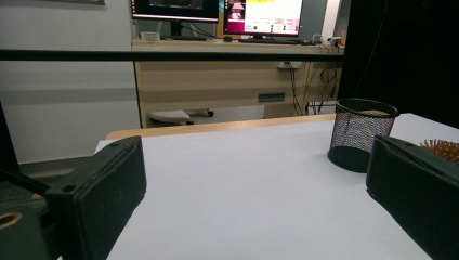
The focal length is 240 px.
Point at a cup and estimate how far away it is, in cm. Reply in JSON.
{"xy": [365, 116], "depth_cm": 33.6}
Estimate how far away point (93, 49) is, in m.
1.23
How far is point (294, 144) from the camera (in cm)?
45.8
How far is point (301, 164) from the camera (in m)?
0.39
